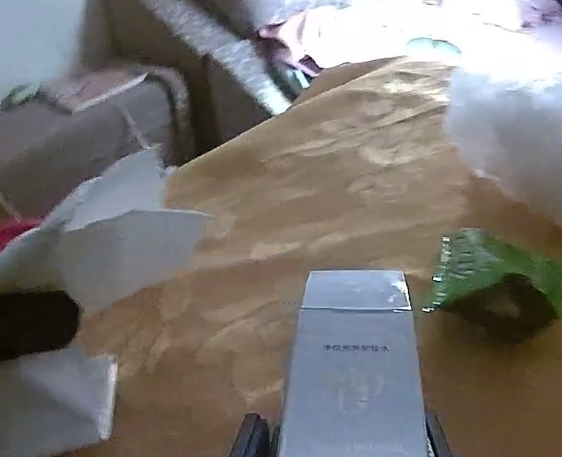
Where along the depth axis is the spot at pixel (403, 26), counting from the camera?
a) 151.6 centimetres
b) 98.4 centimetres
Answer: b
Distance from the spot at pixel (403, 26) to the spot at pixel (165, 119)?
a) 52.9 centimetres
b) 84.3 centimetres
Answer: a
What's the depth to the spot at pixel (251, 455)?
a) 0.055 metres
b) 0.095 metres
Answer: b
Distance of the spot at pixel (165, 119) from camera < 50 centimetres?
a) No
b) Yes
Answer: a
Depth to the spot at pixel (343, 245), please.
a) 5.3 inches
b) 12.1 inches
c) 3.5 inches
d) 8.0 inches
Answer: d
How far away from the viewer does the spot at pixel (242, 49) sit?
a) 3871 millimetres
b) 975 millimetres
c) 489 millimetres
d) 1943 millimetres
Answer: b
